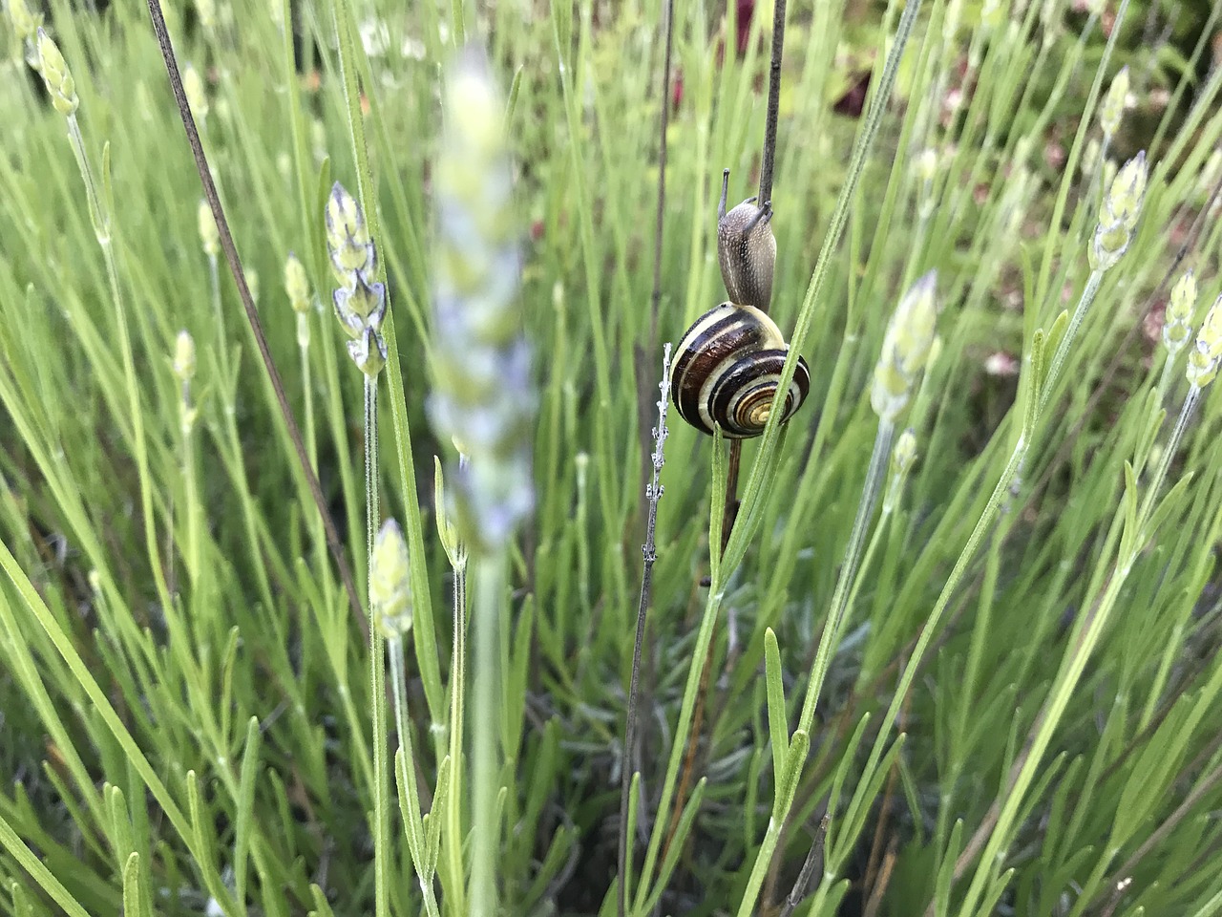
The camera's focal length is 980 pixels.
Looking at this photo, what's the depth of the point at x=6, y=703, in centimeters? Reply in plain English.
The z-distance from the camera to the point at x=6, y=703 is 27.4 cm.
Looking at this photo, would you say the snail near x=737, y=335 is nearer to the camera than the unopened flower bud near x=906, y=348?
nope
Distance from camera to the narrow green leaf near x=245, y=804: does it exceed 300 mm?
nope
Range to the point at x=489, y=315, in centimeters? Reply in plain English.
The point at x=489, y=315 sits 7.3 cm from the camera.
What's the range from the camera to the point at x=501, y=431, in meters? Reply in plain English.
The point at x=501, y=431 appears at a camera distance of 0.080 m.
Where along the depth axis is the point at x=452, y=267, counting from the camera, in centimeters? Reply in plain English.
Measured from the camera, the point at x=452, y=267 is 7.2 cm away.
